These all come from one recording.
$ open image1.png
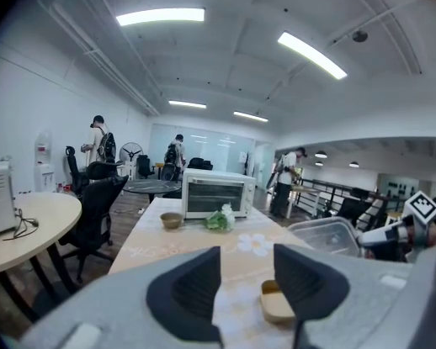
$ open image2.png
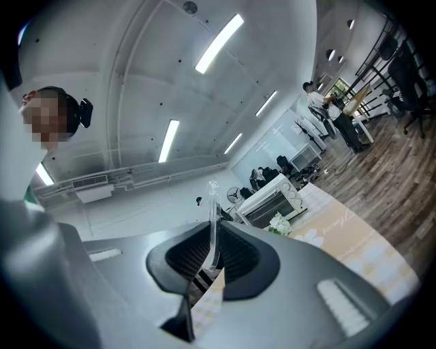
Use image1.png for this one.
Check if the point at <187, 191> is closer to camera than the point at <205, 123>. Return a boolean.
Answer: True
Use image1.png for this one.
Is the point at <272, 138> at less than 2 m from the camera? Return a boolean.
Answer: False
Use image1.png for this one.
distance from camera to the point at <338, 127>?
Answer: 2.29 m
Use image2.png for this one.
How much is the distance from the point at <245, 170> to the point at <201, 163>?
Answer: 2.47 m
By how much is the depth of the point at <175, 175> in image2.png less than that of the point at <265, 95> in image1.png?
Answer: 0.55 m
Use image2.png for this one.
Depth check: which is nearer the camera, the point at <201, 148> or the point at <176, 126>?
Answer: The point at <176, 126>
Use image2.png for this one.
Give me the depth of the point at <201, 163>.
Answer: 5.05 m
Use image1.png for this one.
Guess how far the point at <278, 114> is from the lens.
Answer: 4.89 m
